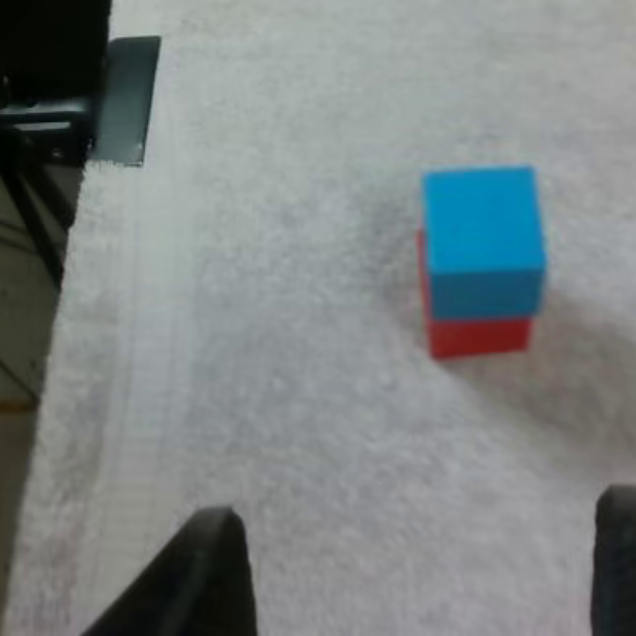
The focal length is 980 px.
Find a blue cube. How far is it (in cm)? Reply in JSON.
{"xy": [485, 239], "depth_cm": 31.7}
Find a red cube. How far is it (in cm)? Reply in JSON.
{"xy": [482, 334], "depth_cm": 36.1}
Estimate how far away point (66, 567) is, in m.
0.353
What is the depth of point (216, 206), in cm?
41.7
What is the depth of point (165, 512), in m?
0.359
